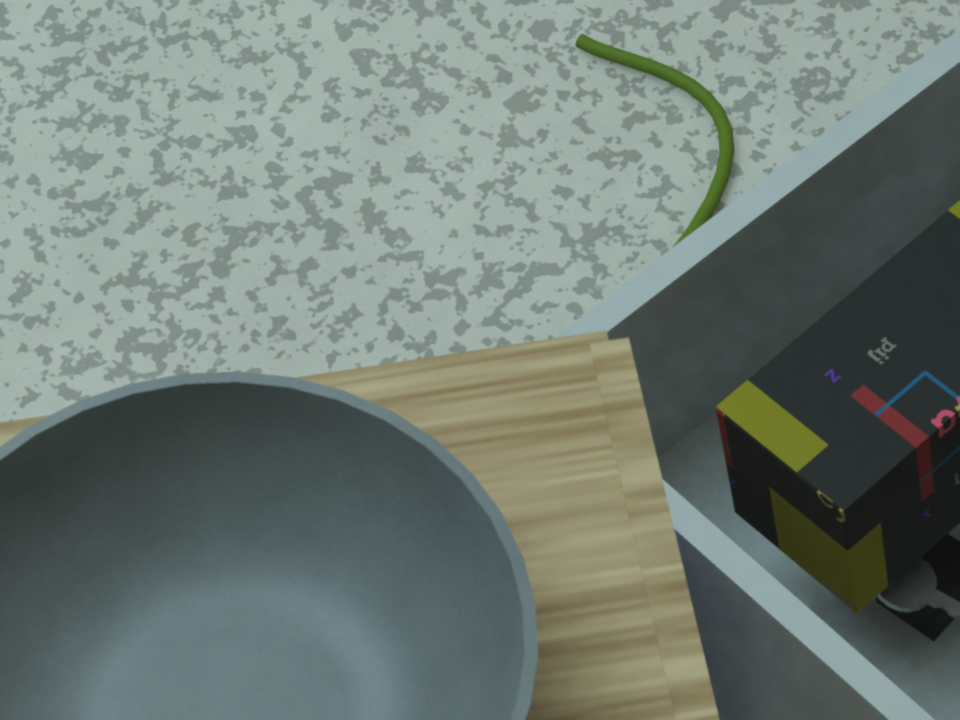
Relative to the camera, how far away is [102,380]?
4.753 feet

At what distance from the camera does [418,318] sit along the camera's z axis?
4.800 feet

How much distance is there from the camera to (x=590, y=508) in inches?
32.92

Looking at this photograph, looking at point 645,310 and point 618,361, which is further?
point 645,310

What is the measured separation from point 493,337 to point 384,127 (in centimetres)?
12.3

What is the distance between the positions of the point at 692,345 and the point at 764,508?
8.8 cm

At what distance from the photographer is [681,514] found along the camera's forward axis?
1.262 metres

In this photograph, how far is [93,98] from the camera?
60.46 inches

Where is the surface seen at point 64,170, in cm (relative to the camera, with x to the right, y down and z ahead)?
(-18.1, -8.2, 151.3)

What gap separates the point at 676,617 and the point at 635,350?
0.524 meters

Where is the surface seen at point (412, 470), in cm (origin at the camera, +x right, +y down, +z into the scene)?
(-1.6, 2.6, 80.7)

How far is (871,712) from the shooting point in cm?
121.9

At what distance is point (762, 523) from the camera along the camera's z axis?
1326 millimetres

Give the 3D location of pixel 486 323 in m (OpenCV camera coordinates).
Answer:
(0.003, -0.015, 1.461)

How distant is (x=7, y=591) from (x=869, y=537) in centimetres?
53.5

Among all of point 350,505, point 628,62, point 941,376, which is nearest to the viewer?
point 350,505

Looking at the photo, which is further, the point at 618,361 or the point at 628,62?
the point at 628,62

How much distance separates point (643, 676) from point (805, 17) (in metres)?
0.784

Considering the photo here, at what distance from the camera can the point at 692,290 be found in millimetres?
1339

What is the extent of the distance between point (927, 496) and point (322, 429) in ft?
1.703

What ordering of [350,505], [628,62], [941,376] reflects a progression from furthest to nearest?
[628,62] → [941,376] → [350,505]

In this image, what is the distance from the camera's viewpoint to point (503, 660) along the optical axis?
78.0cm

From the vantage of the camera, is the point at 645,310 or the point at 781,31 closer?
the point at 645,310
